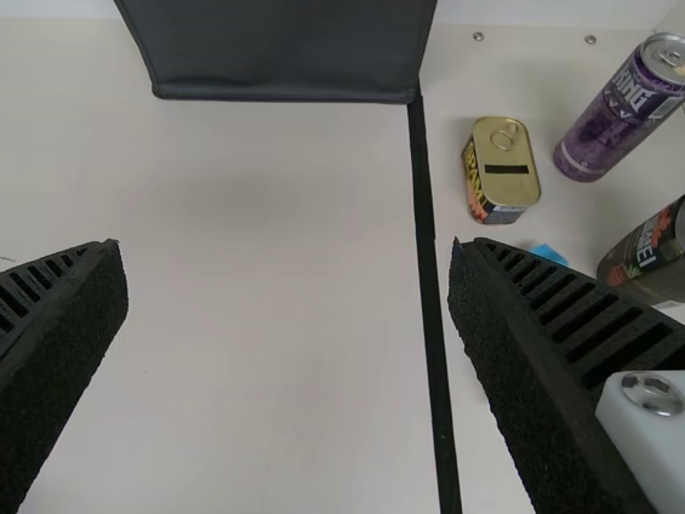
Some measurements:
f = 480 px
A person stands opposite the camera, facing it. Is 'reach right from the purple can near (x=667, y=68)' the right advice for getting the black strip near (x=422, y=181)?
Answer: Yes.
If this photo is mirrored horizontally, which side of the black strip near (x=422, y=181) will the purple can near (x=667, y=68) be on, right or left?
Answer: Left.
